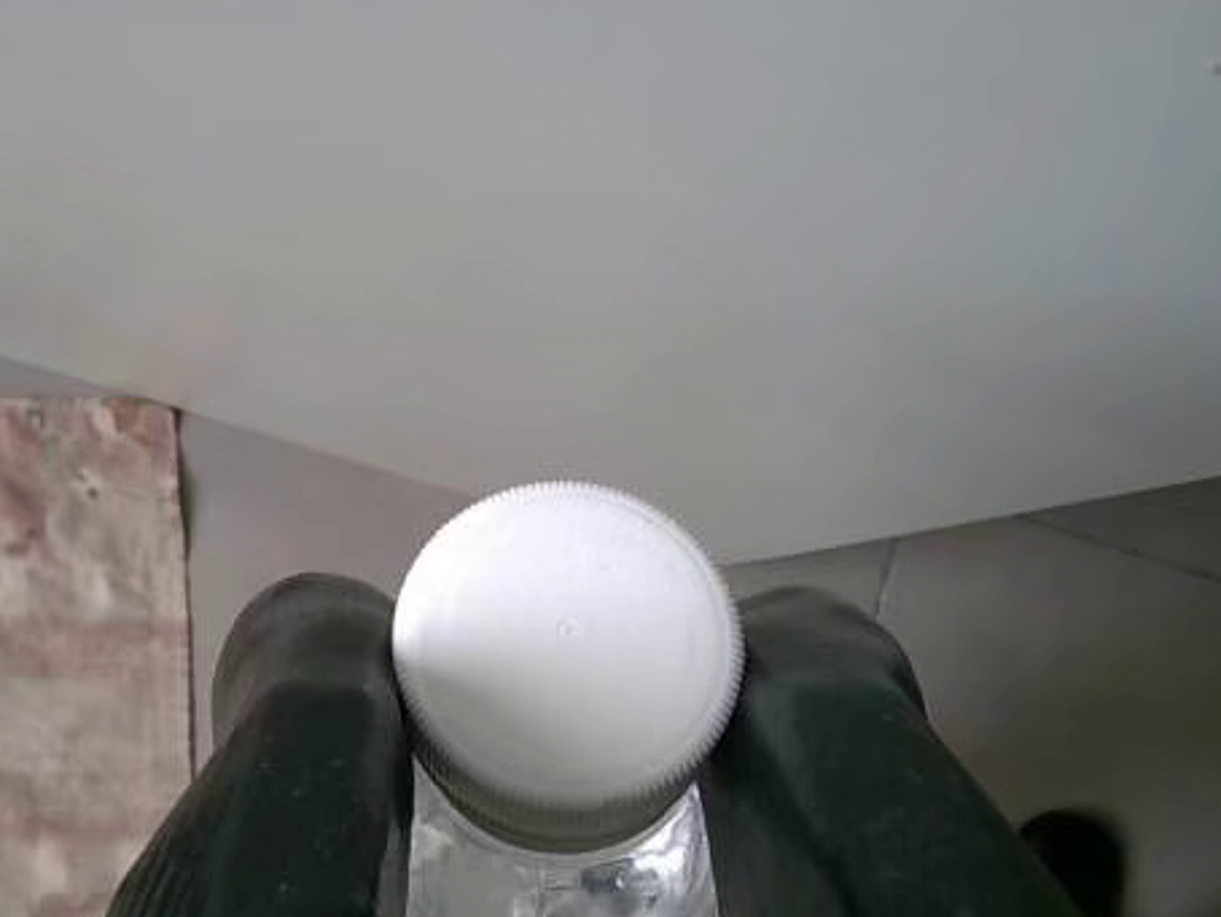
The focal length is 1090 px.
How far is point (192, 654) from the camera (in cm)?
65.9
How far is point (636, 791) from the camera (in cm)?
8.0
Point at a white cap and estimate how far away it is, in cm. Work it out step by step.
Pixel: (568, 657)
Edge pixels: (437, 533), (688, 784)
Size in the image = sqrt((688 - 437)^2 + (784 - 533)^2) = 355 px
Physical size ≈ 2.7 cm
Distance from the camera = focal length * physical size / size in the image = 1090 * 2.7 / 355 = 8.3 cm
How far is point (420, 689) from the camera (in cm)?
8.3
